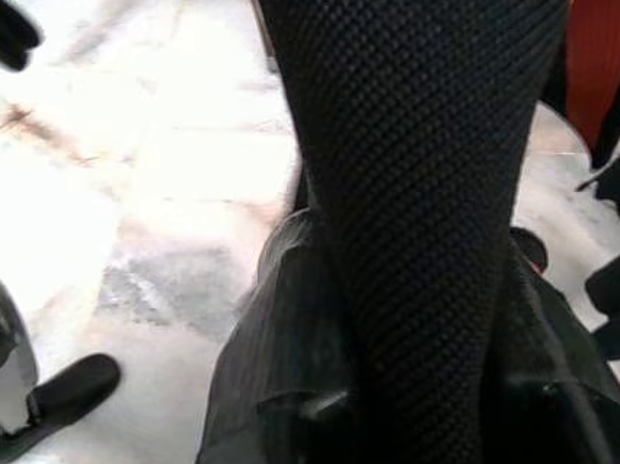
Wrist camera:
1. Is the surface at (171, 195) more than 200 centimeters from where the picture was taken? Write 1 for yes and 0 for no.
0
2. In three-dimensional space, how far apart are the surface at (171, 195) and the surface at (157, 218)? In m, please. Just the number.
0.047
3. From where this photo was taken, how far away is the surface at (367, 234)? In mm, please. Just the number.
57
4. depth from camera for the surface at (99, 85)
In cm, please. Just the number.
108.0
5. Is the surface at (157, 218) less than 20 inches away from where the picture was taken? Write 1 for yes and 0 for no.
0
